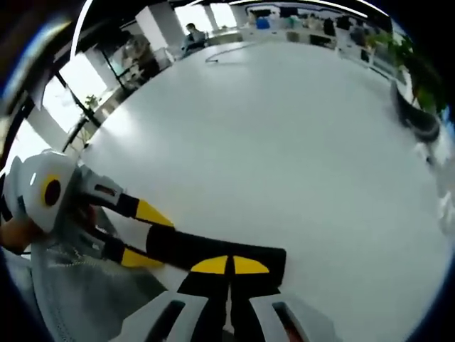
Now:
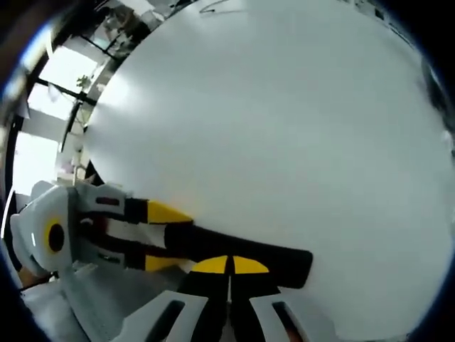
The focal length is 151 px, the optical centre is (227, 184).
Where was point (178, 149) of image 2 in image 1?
[170, 169]
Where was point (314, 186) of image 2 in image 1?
[284, 194]
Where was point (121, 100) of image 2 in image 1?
[123, 129]
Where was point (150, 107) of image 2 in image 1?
[149, 136]
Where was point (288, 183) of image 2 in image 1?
[260, 193]
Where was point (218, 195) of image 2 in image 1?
[200, 205]
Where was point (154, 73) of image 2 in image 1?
[157, 109]
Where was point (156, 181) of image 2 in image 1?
[146, 195]
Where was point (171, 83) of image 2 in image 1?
[171, 118]
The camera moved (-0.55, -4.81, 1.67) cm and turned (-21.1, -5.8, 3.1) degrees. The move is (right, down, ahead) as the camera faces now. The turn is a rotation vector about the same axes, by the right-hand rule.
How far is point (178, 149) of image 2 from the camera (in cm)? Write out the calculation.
Match in image 1: (170, 169)
Lens distortion: small
With the camera's turn undone = (170, 169) rotated by (21.1, 5.8, -3.1) degrees = (180, 113)
Shift in y = 113 - 149 = -36 px
Pixels from centre = 113 - 184 = -71 px
Depth = (focal length · move down - pixels from centre · move ahead) / shift = (151 · (-4.81) - (-71) · 1.67) / (-36) = (-726.31 - (-118.57)) / (-36) = -607.74 / (-36) = 16.9 cm
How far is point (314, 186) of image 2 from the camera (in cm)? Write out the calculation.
Match in image 1: (284, 194)
Lens distortion: too large to triangulate
Depth ≈ 11.8 cm
